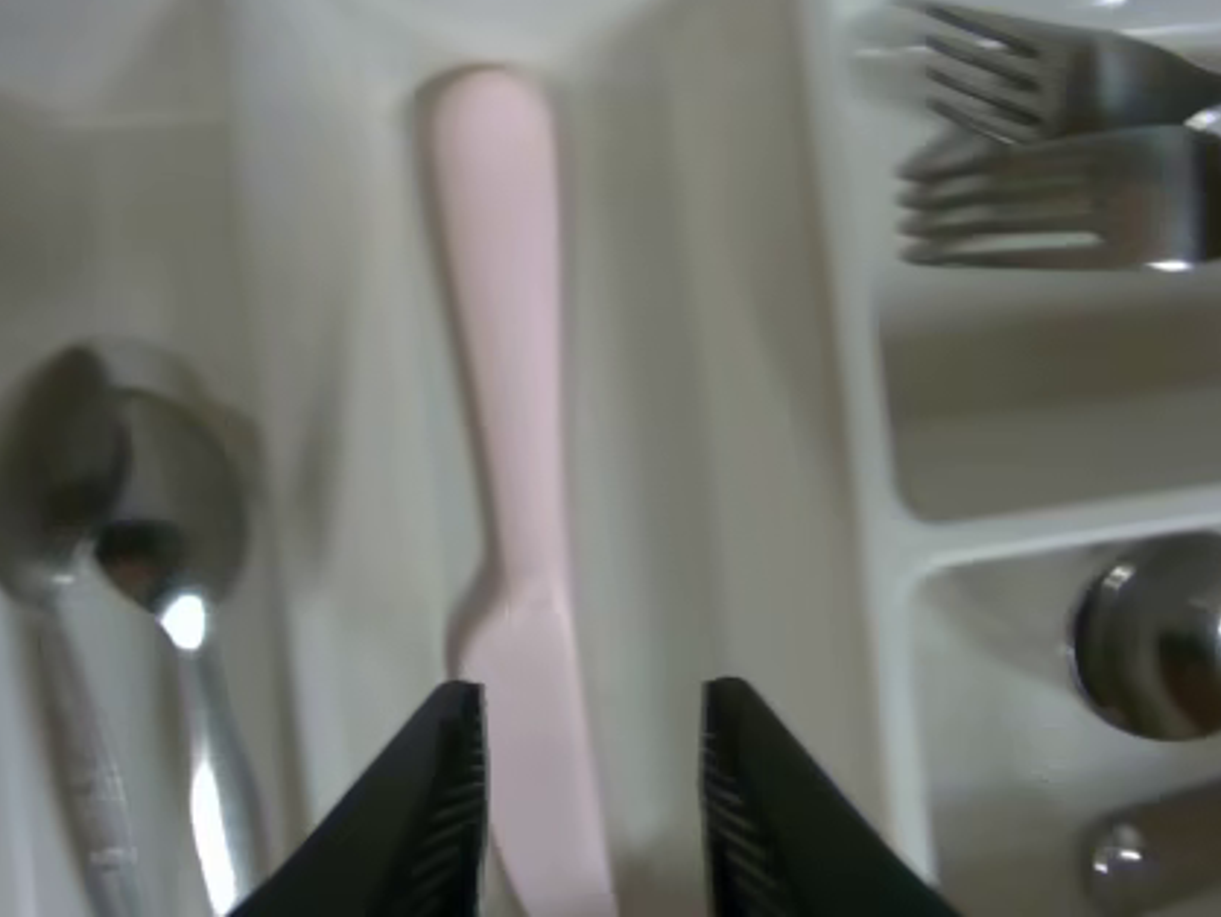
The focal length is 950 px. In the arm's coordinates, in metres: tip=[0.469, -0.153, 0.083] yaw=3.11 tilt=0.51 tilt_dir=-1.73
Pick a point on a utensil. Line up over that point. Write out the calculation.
Utensil: at (1128, 200)
Where the gripper would land: (563, 590)
Gap right in the image: about 0.104 m
Gap up in the image: about 0.075 m
Image right, in the arm's axes = (cos(yaw), sin(yaw)) = (cos(3.11), sin(3.11)) = (-1.000, 0.032)
Image up, in the arm's axes = (-sin(yaw), cos(yaw)) = (-0.032, -1.000)
Move = gap right * image right + gap up * image up = 0.104 * (-1.000, 0.032) + 0.075 * (-0.032, -1.000) = (-0.106, -0.072) m
Target = tip + move = (0.469, -0.153) + (-0.106, -0.072) = (0.363, -0.225) m
Distance to move = sqrt((-0.106)^2 + (-0.072)^2) = 0.128 m
Already lined up (within 0.02 m)? 0.128 >= 0.02, so no
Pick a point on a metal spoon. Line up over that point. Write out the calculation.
Metal spoon: at (51, 459)
Where the gripper would land: (563, 590)
Gap right in the image: about -0.094 m
Gap up in the image: about 0.024 m
Image right, in the arm's axes = (cos(yaw), sin(yaw)) = (cos(3.11), sin(3.11)) = (-1.000, 0.032)
Image up, in the arm's axes = (-sin(yaw), cos(yaw)) = (-0.032, -1.000)
Move = gap right * image right + gap up * image up = -0.094 * (-1.000, 0.032) + 0.024 * (-0.032, -1.000) = (0.093, -0.027) m
Target = tip + move = (0.469, -0.153) + (0.093, -0.027) = (0.562, -0.180) m
Distance to move = sqrt(0.093^2 + (-0.027)^2) = 0.097 m
Already lined up (within 0.02 m)? 0.097 >= 0.02, so no
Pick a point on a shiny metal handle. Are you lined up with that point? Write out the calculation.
Shiny metal handle: at (1178, 842)
Where the gripper would land: (563, 590)
Gap right in the image: about 0.124 m
Gap up in the image: about -0.050 m
Image right, in the arm's axes = (cos(yaw), sin(yaw)) = (cos(3.11), sin(3.11)) = (-1.000, 0.032)
Image up, in the arm's axes = (-sin(yaw), cos(yaw)) = (-0.032, -1.000)
Move = gap right * image right + gap up * image up = 0.124 * (-1.000, 0.032) + (-0.050) * (-0.032, -1.000) = (-0.122, 0.054) m
Target = tip + move = (0.469, -0.153) + (-0.122, 0.054) = (0.347, -0.099) m
Distance to move = sqrt((-0.122)^2 + 0.054^2) = 0.133 m
Lined up (within 0.02 m)? 0.133 >= 0.02, so no
